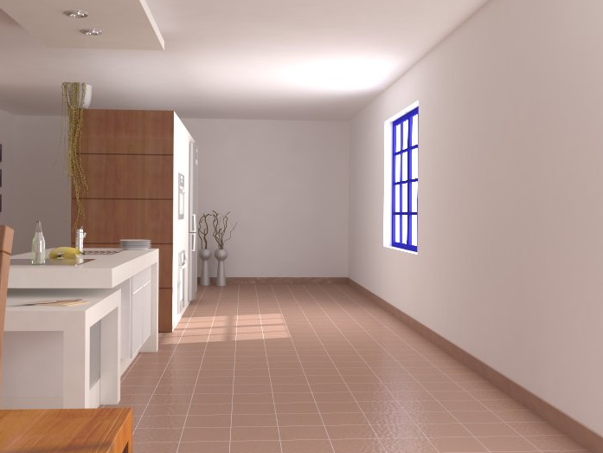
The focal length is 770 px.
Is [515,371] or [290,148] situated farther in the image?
[290,148]

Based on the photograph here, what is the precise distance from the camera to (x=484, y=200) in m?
5.15

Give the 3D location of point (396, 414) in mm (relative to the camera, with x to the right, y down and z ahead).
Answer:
(517, 1019, 4174)

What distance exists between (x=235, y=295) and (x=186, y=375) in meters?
4.88

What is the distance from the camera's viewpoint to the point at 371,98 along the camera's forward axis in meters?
9.39

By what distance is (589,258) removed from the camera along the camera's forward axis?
3570 millimetres

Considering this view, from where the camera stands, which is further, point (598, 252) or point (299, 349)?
point (299, 349)

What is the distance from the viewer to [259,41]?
6.30m

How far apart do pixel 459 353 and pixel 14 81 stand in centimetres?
572

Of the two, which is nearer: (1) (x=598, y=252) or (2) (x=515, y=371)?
(1) (x=598, y=252)

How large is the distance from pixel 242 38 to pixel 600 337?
3878 millimetres

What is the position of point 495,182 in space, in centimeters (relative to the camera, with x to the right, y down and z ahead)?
(125, -28, 491)

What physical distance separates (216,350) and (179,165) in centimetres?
225

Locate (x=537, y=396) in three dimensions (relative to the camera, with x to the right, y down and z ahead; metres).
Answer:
(1.29, 0.93, 4.19)

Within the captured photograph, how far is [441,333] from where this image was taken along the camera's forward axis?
6.23 m

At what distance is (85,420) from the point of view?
51.3 inches

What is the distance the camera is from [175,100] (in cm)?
969

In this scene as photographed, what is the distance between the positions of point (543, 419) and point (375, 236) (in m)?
5.35

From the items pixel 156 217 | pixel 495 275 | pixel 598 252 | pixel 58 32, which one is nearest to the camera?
pixel 598 252

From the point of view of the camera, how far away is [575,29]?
373 centimetres

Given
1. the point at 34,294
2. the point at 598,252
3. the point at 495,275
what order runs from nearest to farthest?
the point at 598,252
the point at 34,294
the point at 495,275

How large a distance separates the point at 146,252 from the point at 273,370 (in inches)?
48.3

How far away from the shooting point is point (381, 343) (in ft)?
21.1
